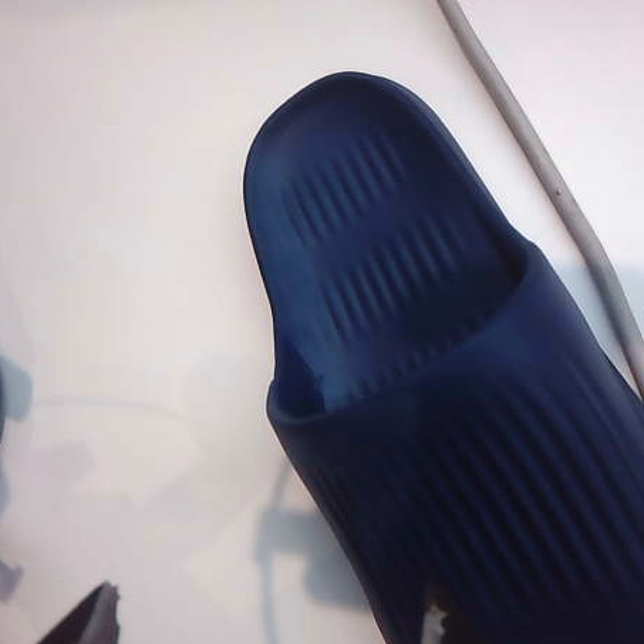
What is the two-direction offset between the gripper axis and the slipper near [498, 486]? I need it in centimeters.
Right: 5.1 cm; down: 4.0 cm

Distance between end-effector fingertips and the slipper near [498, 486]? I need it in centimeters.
Roughly 9.0 cm

